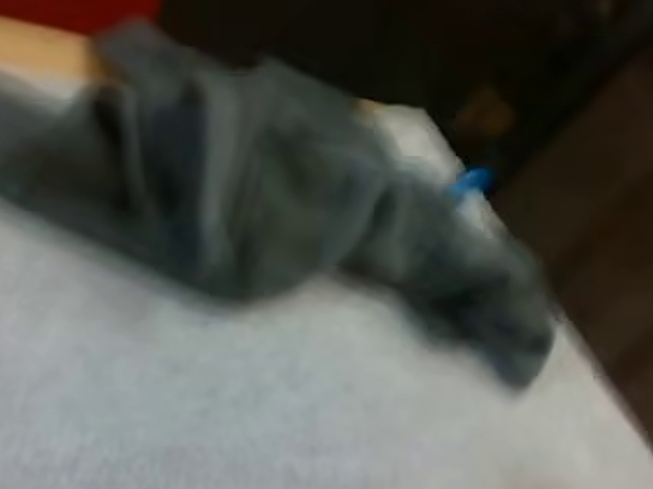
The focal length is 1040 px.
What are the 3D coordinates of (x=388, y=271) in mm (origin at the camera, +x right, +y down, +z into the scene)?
(29, 13, 484)

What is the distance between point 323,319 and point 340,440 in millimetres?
59

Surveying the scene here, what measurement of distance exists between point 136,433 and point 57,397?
27mm

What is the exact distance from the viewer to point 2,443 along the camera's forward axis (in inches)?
11.76

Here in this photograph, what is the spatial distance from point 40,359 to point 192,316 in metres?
0.066

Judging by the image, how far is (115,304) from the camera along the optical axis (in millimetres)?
358

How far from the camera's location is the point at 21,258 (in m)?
0.347

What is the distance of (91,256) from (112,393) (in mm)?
57

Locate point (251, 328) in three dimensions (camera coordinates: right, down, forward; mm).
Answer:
(-28, 31, 392)

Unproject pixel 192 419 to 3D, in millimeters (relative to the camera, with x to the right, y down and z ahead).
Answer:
(-44, 58, 346)

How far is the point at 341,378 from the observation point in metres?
0.407

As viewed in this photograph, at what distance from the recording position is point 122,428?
32.7 cm

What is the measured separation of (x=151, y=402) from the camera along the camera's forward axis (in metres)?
0.341

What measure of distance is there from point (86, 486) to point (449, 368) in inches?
7.81

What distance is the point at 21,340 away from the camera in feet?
1.067

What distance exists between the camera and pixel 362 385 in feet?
1.349

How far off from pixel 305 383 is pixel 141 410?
0.075 metres

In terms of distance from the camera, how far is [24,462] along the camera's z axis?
0.299 metres
